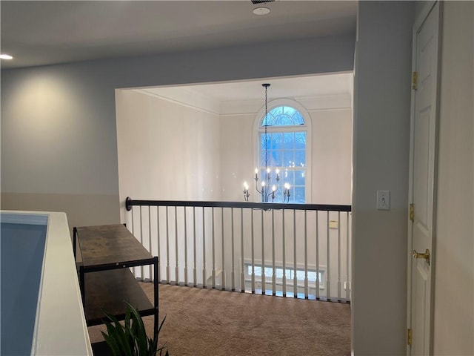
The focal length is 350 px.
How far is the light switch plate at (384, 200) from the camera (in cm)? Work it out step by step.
Edge pixels: (383, 190), (383, 210)
Actual size: about 11.3 cm
Apparent size = 210 - 190 = 20 px
Depth = focal length * actual size / apparent size = 350 * 11.3 / 20 = 197.8 cm
